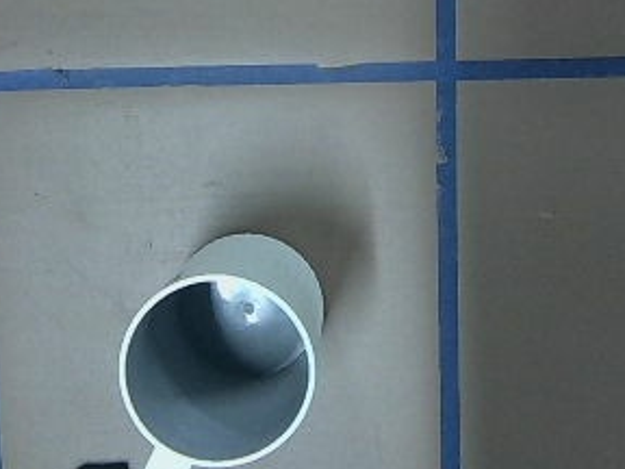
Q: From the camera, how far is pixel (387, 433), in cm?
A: 53.6 cm.
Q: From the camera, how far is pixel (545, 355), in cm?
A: 51.9 cm.
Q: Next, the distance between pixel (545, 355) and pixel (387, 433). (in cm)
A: 9.2 cm.
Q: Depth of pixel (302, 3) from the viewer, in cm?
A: 48.7 cm.
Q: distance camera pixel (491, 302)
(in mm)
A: 515 mm.
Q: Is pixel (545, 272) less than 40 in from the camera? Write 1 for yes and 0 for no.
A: 1
